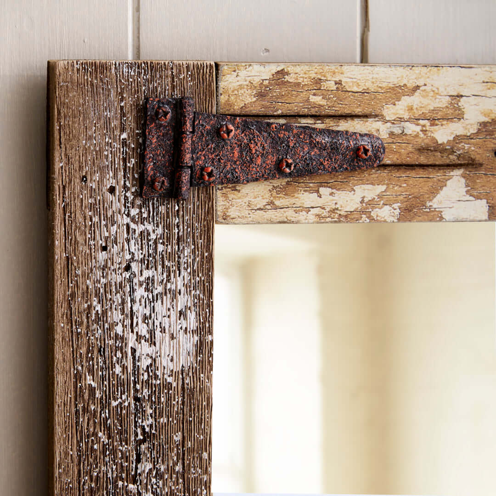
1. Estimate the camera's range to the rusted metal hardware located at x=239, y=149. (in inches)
Maybe 13.5in.
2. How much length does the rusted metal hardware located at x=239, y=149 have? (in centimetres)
About 13.0cm, I think.
